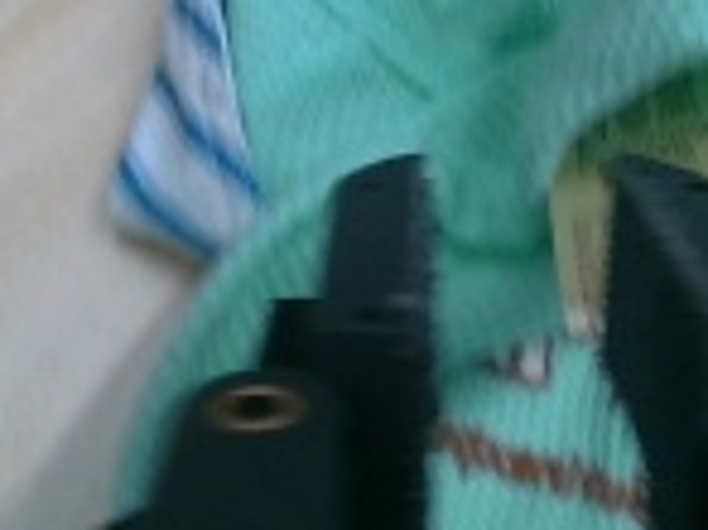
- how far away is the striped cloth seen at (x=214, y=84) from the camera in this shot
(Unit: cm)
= 17.0
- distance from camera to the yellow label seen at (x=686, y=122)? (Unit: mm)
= 122
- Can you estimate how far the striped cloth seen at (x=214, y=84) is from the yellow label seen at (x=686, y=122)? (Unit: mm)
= 79
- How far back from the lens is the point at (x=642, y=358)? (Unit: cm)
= 9.2
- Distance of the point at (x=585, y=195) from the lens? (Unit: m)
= 0.130
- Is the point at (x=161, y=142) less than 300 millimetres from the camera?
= yes
